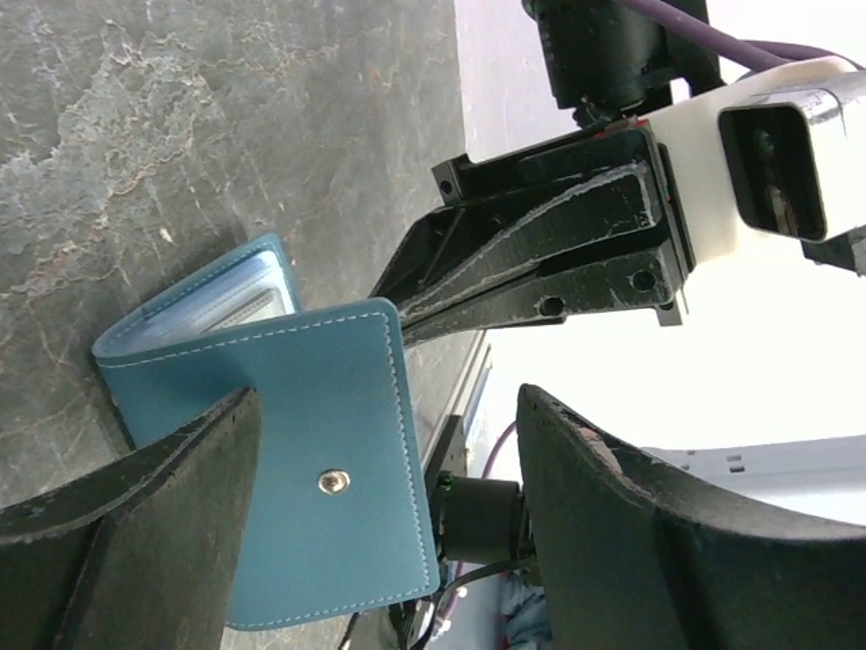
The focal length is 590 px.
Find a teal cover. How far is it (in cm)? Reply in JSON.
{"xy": [310, 435], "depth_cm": 16.1}
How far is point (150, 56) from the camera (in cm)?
16.9
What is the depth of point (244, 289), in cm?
18.1
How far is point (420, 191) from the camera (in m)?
0.435
